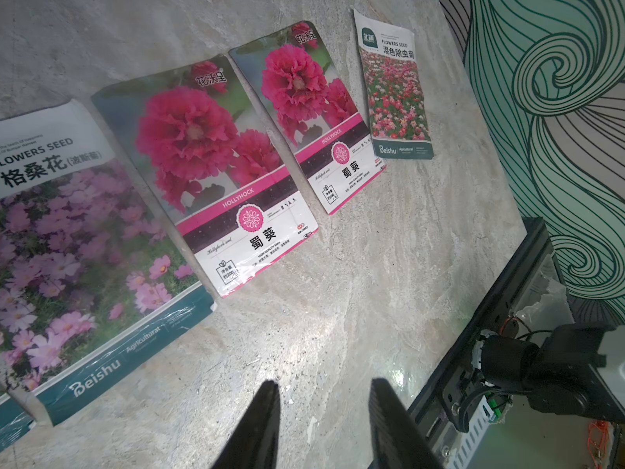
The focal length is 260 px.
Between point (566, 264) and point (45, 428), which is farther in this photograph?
point (566, 264)

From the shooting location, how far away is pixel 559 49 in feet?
1.27

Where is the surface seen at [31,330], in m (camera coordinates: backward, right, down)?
(-0.176, -0.180, 0.058)

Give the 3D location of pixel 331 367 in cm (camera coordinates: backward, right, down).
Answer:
(-26.7, 2.0, 12.8)

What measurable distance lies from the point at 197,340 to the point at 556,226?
0.64m

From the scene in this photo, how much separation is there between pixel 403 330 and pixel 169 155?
299mm

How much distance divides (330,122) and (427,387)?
0.33 m

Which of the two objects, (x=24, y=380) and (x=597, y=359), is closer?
(x=24, y=380)

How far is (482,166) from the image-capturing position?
42.7 centimetres

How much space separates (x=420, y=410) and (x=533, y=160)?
0.46 metres

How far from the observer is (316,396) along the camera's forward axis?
0.843 feet

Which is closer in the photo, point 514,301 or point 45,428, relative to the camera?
point 45,428

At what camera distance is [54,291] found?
0.18m

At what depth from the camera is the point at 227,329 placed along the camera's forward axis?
228 millimetres

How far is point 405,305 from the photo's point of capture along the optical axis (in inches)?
12.59

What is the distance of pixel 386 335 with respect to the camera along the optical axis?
0.992 feet

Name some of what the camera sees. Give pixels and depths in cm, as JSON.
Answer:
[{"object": "purple-pink field packet", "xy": [56, 251], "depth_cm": 18.5}]

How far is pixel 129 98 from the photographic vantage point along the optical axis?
0.701ft
